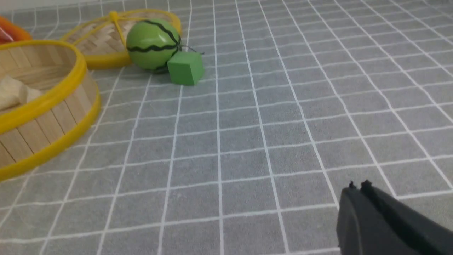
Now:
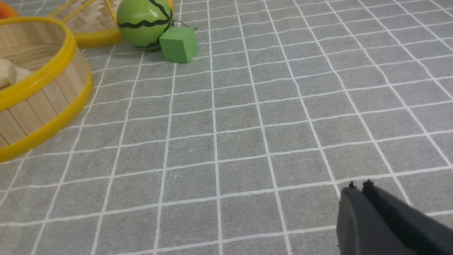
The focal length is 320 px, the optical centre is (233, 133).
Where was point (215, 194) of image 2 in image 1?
[218, 215]
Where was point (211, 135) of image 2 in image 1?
[215, 155]
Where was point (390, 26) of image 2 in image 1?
[392, 52]
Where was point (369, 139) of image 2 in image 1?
[372, 162]
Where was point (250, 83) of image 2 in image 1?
[254, 106]
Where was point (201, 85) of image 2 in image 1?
[207, 107]
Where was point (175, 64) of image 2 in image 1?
[181, 86]
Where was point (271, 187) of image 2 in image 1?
[274, 208]
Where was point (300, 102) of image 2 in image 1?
[303, 125]
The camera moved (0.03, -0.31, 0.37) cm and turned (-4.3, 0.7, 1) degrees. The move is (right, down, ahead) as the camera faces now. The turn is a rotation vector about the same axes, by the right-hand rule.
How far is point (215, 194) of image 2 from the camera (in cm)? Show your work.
Same point in image 1: (218, 215)
Lens distortion: small
With the camera's turn undone = (218, 215) rotated by (4.3, -0.7, -1) degrees = (216, 190)
Shift in y = 190 − 194 = -4 px, too small to triangulate
Depth by eye ≈ 26.9 cm
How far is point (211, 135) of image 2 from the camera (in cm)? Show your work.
Same point in image 1: (215, 155)
Lens distortion: small
With the camera's turn undone = (215, 155) rotated by (4.3, -0.7, -1) degrees = (211, 131)
Shift in y = 131 − 135 = -4 px, too small to triangulate
Depth by eye ≈ 32.2 cm
